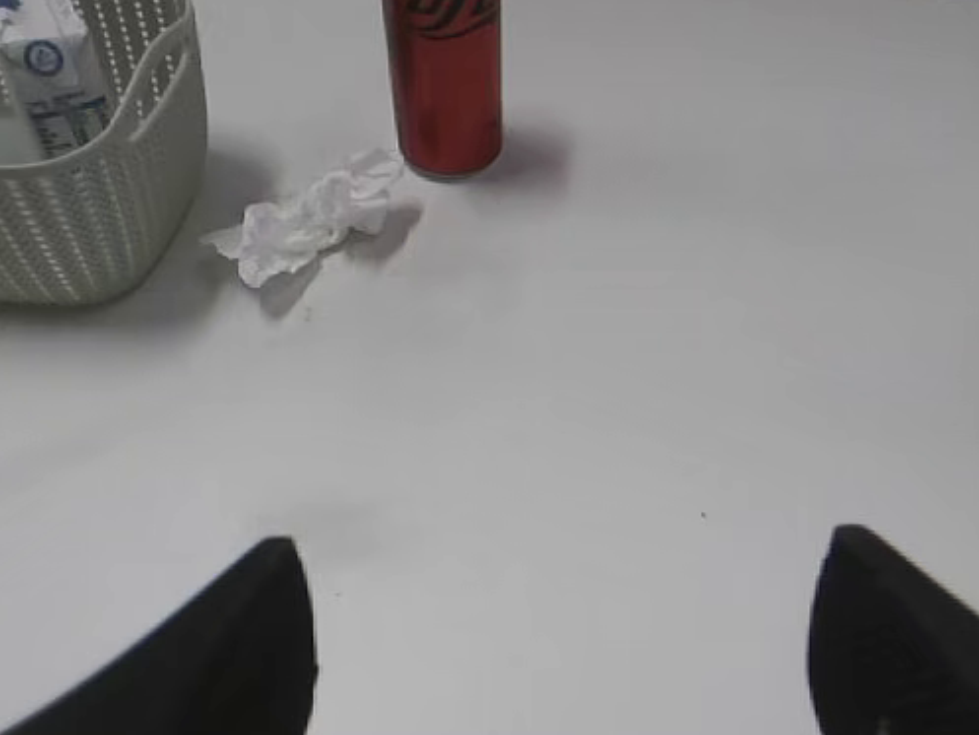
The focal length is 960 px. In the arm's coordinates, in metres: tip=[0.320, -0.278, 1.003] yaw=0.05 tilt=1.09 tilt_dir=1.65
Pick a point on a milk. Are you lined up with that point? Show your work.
Milk: at (54, 73)
Spot straight below the gripper: below the picture
Gap right in the picture ≈ -0.222 m
Gap up in the picture ≈ 0.323 m
Picture right, in the arm's axes = (cos(yaw), sin(yaw)) = (cos(0.05), sin(0.05)) = (0.999, 0.050)
Picture up, in the arm's axes = (-sin(yaw), cos(yaw)) = (-0.050, 0.999)
Move = gap right · picture right + gap up · picture up = -0.222 · (0.999, 0.050) + 0.323 · (-0.050, 0.999) = (-0.238, 0.312) m
New position = tip + move = (0.320, -0.278) + (-0.238, 0.312) = (0.082, 0.034) m
Distance to move = √((-0.238)² + 0.312²) = 0.392 m
Lined up (within 0.02 m)? 0.392 ≥ 0.02, so no
